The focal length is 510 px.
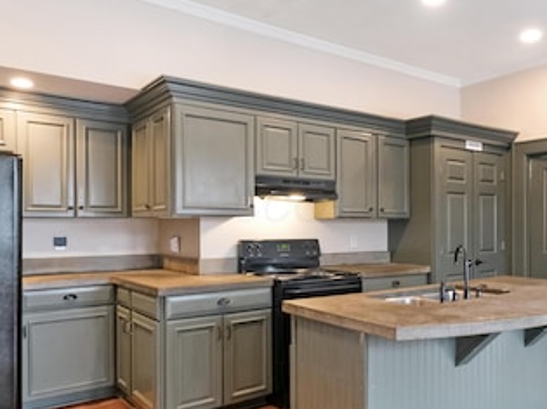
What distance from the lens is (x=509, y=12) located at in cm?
379

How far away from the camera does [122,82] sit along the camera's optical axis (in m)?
3.75

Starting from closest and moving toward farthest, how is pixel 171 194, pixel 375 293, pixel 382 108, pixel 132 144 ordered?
pixel 375 293 < pixel 171 194 < pixel 132 144 < pixel 382 108

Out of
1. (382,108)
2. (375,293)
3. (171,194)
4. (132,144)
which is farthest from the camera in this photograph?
(382,108)

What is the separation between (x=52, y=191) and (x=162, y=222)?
895 millimetres

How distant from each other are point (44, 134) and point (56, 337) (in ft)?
4.72

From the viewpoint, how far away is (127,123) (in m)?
4.28

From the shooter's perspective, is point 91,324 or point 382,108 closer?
point 91,324

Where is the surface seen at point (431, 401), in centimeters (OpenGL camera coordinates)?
(71, -88, -221)

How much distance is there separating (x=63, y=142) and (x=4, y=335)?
4.64ft

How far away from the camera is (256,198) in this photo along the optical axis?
167 inches

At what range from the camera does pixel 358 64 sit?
4.93m

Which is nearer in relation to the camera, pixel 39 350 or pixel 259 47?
pixel 39 350

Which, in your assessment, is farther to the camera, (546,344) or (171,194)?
(171,194)

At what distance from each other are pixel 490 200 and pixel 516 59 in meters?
1.41

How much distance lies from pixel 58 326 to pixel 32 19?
2.00m

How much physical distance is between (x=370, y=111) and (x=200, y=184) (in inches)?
82.9

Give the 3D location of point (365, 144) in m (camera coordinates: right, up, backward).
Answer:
(0.84, 0.54, -4.55)

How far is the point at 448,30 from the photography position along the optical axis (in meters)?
4.19

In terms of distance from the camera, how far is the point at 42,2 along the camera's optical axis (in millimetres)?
3489

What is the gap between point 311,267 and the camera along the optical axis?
440cm

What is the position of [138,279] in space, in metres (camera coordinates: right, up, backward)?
(-0.89, -0.51, -3.63)

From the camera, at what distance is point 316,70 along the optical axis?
4678 mm
